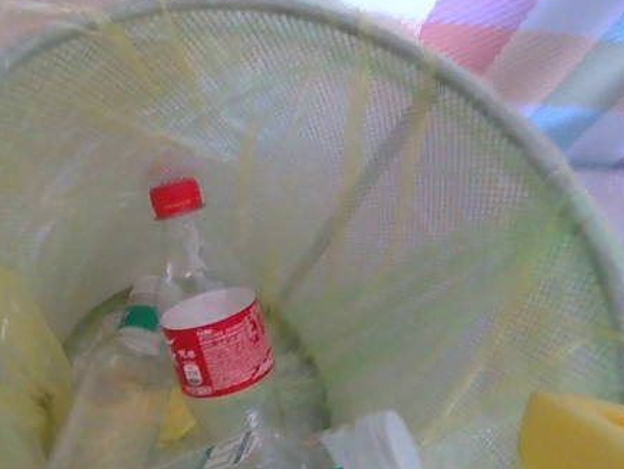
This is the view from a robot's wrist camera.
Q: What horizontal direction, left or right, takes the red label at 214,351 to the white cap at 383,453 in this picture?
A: right
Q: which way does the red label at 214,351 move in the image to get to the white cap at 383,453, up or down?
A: down
